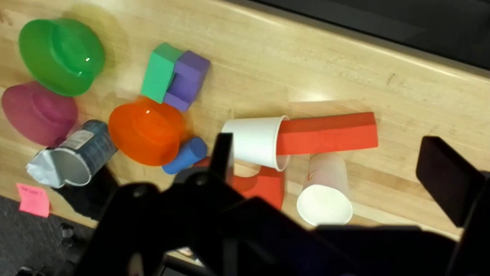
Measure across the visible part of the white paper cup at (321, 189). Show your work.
True size ~ 6.2 cm
Opposite edges: (302, 190), (348, 188)
Size in pixels = sqrt((348 - 302)**2 + (190 - 188)**2) = 46 px
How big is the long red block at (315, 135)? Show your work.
True size ~ 13.4 cm
Opposite edges: (277, 139), (376, 129)
Size in pixels = sqrt((376 - 277)**2 + (139 - 129)**2) = 100 px
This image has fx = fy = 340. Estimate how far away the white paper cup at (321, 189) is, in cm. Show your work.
Depth = focal length * true size / size in pixels = 340 * 6.2 / 46 = 45.8 cm
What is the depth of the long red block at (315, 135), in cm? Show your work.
Depth = focal length * true size / size in pixels = 340 * 13.4 / 100 = 45.6 cm
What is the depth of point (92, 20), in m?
0.50
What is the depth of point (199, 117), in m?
0.55
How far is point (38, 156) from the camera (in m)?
0.53
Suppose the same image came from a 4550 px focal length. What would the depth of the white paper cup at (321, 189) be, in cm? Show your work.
Depth = focal length * true size / size in pixels = 4550 * 6.2 / 46 = 613.3 cm
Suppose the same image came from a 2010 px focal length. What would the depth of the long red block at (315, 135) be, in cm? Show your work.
Depth = focal length * true size / size in pixels = 2010 * 13.4 / 100 = 269.3 cm
